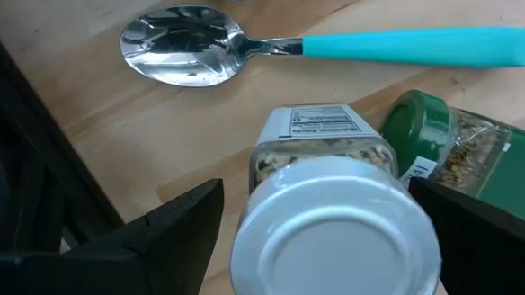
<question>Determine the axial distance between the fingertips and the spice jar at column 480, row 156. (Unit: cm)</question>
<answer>1.5 centimeters</answer>
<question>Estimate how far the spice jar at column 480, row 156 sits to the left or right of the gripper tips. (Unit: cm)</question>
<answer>7.0 centimeters to the right</answer>
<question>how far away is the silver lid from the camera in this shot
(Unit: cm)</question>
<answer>6.0 centimeters</answer>
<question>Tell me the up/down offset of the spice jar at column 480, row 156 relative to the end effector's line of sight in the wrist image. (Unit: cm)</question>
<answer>0.7 centimeters up</answer>
